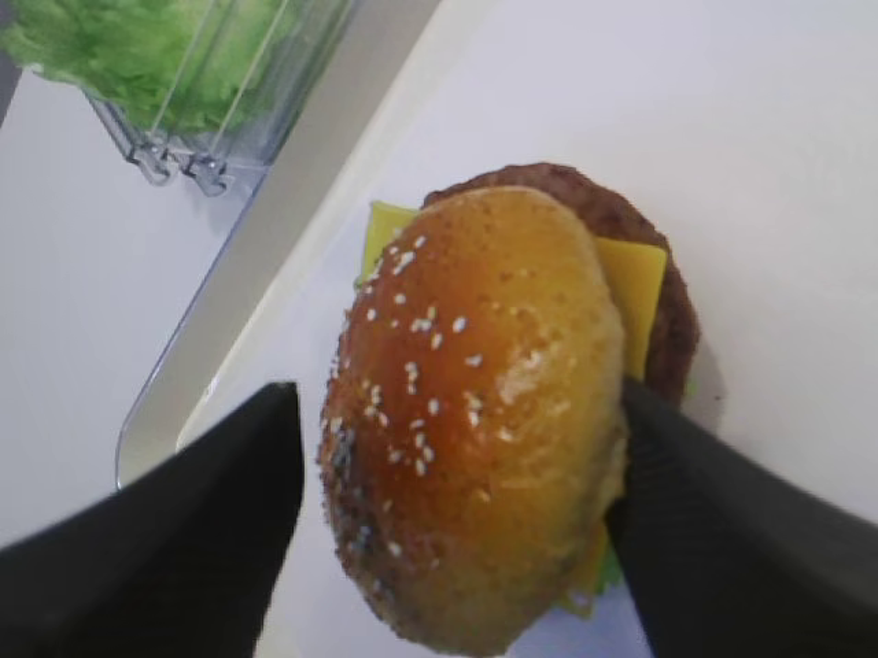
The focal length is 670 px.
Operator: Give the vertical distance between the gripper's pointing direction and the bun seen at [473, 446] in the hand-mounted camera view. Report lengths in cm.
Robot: up 1.1
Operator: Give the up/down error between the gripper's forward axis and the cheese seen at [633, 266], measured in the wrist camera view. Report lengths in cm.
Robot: up 2.3
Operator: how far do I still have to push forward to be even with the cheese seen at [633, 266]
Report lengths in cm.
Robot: 3.6
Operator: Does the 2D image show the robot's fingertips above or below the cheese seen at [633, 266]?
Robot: below
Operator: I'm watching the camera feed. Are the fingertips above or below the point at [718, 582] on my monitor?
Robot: above
